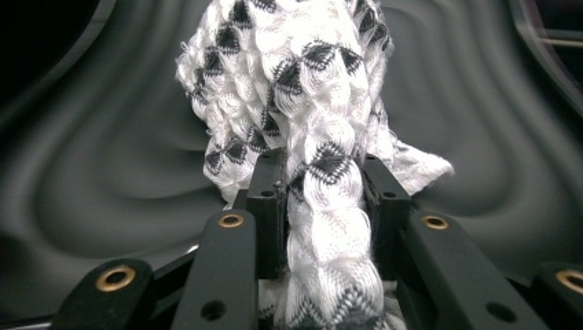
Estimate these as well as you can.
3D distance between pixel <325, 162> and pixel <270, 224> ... 0.02 m
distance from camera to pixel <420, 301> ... 0.07 m
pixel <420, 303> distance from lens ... 0.07 m
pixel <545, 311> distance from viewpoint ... 0.06 m
